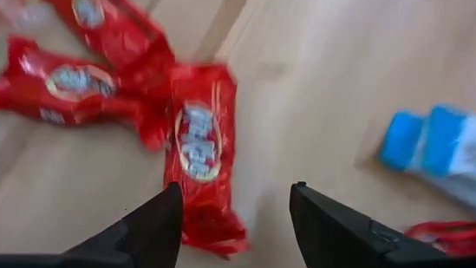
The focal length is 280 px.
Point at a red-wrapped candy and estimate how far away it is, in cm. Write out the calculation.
Pixel: (114, 27)
Edge pixels: (94, 51), (139, 10)
Size in the image = √((139 - 94)² + (51 - 10)²) = 61 px
Actual size ≈ 2.8 cm
Depth = focal length × actual size / size in the image = 280 × 2.8 / 61 = 12.9 cm
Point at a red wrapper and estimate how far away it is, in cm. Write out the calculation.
Pixel: (201, 152)
Edge pixels: (195, 66), (209, 251)
Size in the image = √((209 - 195)² + (251 - 66)²) = 186 px
Actual size ≈ 8.2 cm
Depth = focal length × actual size / size in the image = 280 × 8.2 / 186 = 12.3 cm
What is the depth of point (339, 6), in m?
0.16
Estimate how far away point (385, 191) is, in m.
0.13
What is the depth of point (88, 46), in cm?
14.2
